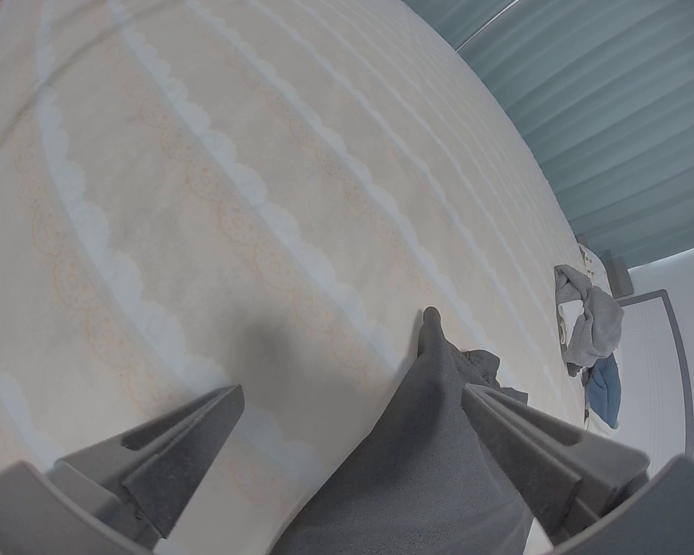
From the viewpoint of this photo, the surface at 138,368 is 7.1 cm away.
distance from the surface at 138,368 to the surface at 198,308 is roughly 3.5 cm
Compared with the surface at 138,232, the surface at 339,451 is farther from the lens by 2.3 cm.
